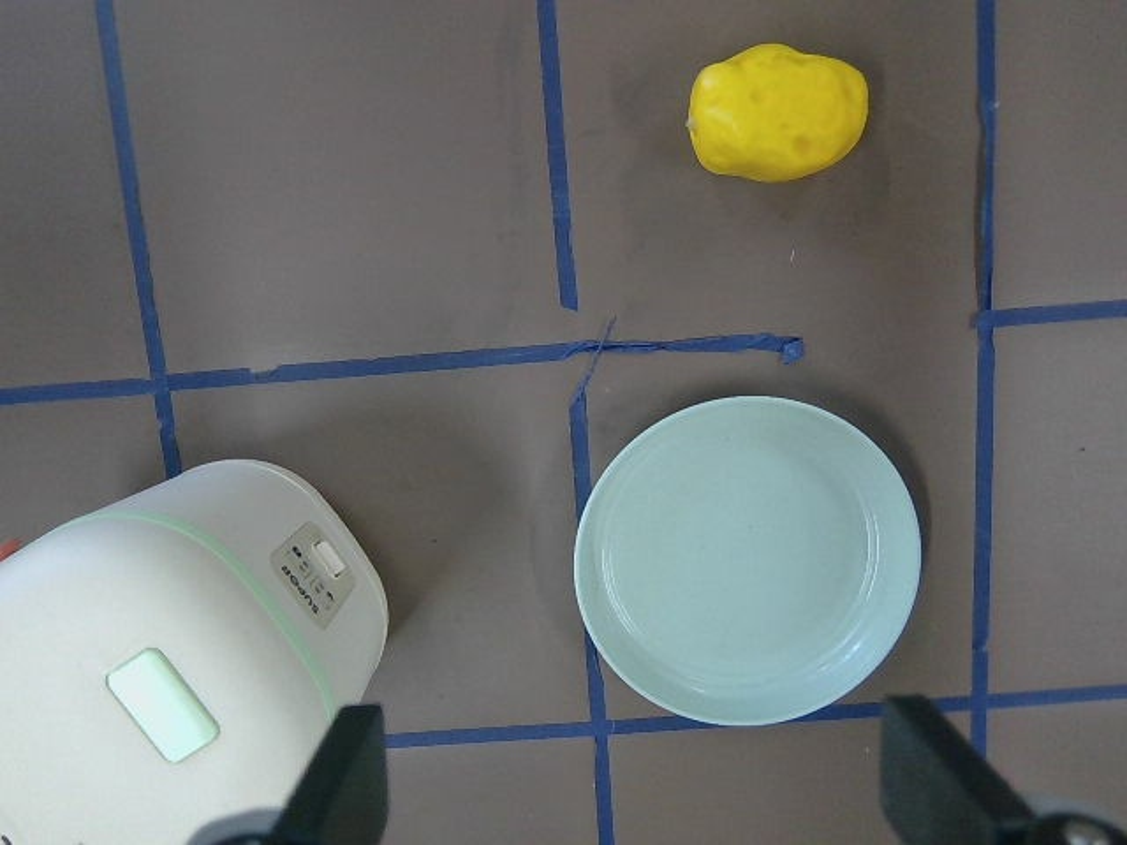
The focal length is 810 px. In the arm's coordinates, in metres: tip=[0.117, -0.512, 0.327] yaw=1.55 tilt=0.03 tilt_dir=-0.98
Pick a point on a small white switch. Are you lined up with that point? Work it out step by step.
Small white switch: at (330, 560)
Spot straight below the gripper: (602, 459)
Gap right in the picture ≈ -0.143 m
Gap up in the picture ≈ -0.039 m
Picture right, in the arm's axes = (cos(yaw), sin(yaw)) = (cos(1.55), sin(1.55)) = (0.021, 1.000)
Picture up, in the arm's axes = (-sin(yaw), cos(yaw)) = (-1.000, 0.021)
Move = gap right × picture right + gap up × picture up = -0.143 × (0.021, 1.000) + (-0.039) × (-1.000, 0.021) = (0.036, -0.144) m
New position = tip + move = (0.117, -0.512) + (0.036, -0.144) = (0.153, -0.656) m
Distance to move = √(0.036² + (-0.144)²) = 0.148 m
Lined up (within 0.02 m)? 0.148 ≥ 0.02, so no
